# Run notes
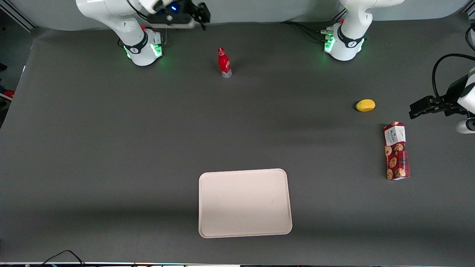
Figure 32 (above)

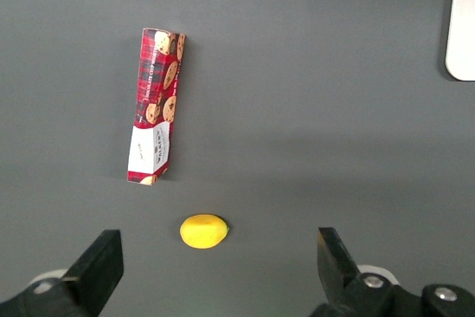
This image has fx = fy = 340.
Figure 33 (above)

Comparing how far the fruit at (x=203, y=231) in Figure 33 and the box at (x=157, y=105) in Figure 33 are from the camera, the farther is the fruit.
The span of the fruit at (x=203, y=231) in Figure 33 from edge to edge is 0.057 m.
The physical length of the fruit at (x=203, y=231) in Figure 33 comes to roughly 0.083 m.
